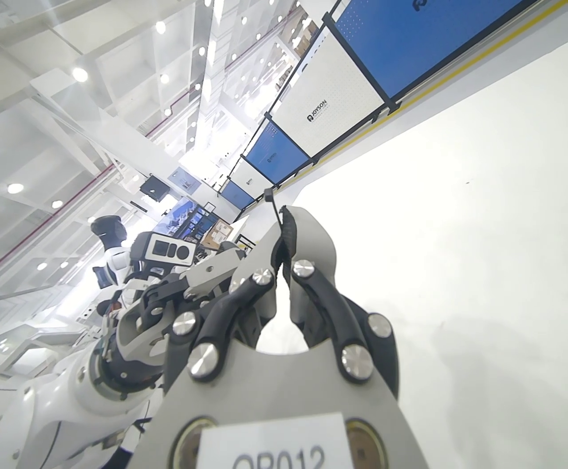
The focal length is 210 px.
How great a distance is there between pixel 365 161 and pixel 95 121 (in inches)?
244.23

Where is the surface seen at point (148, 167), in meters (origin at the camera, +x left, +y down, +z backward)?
(3.406, -1.407, -4.863)

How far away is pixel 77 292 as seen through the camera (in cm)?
555.0

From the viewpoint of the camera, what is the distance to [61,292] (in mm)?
5653

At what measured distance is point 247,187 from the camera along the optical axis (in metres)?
5.002

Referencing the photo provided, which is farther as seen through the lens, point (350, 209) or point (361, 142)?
point (361, 142)

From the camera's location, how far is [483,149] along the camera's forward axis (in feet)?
0.856

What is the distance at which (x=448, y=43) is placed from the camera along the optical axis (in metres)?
1.653

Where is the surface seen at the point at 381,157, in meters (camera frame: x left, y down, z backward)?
(-0.218, -0.153, -0.462)

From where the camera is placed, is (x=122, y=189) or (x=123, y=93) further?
(x=122, y=189)

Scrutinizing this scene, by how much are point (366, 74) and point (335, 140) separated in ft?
2.844

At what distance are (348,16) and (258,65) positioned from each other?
5644 millimetres

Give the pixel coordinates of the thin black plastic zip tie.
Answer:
[275,209]

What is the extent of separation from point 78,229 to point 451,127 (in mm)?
8382

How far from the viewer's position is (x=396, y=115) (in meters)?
2.013

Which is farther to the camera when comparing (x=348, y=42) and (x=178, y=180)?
(x=178, y=180)

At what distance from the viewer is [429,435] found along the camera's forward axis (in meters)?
0.145

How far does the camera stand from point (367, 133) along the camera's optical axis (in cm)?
232.8
